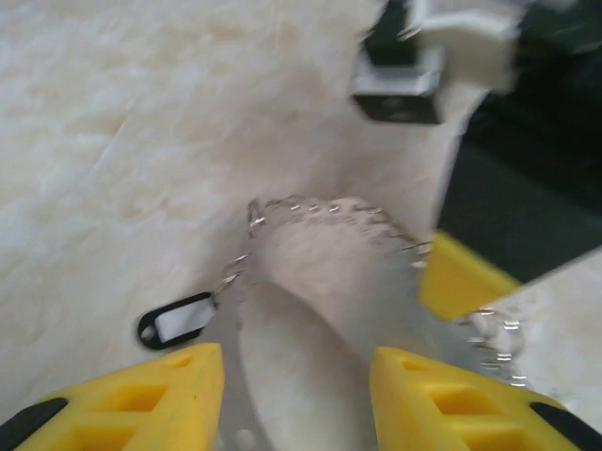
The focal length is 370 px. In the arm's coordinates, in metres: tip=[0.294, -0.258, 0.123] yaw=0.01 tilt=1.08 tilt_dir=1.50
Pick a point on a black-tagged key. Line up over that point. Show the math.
Black-tagged key: at (176, 321)
Going straight down, the gripper lands at: (265, 424)
Offset right in the image ≈ -0.052 m
Offset up in the image ≈ 0.050 m
Image right, in the arm's axes = (cos(yaw), sin(yaw)) = (cos(0.01), sin(0.01)) = (1.000, 0.010)
Image up, in the arm's axes = (-sin(yaw), cos(yaw)) = (-0.010, 1.000)
Move = offset right × image right + offset up × image up = -0.052 × (1.000, 0.010) + 0.050 × (-0.010, 1.000) = (-0.052, 0.049) m
Goal = tip + move = (0.294, -0.258) + (-0.052, 0.049) = (0.242, -0.209) m
Length of the move = √((-0.052)² + 0.049²) = 0.071 m
Already lined up (within 0.02 m)? 0.071 ≥ 0.02, so no
